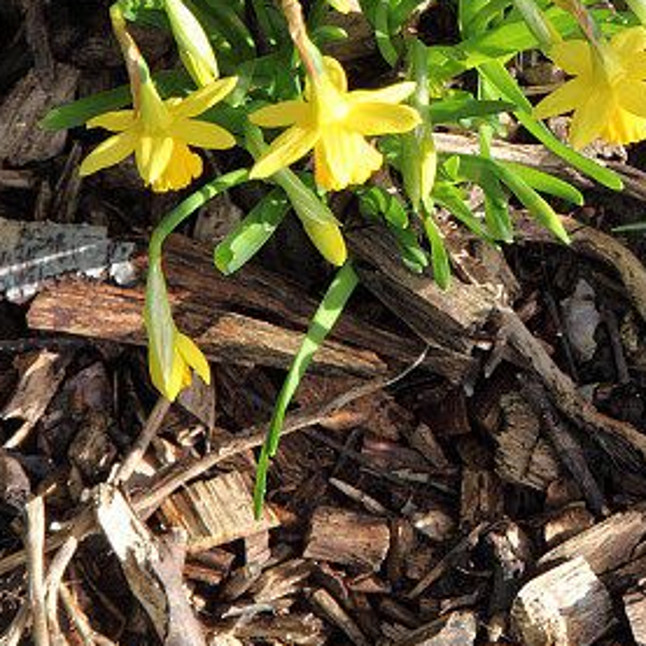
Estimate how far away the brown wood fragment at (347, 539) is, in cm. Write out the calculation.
Endpoints: (308, 531), (389, 549)
Physical size ≈ 2.7 cm
Size in the image = √((389 − 308)² + (549 − 531)²) = 83 px
Focal length ≈ 3390 px
Distance = focal length × physical size ÷ size in the image = 3390 × 2.7 ÷ 83 = 110.3 cm
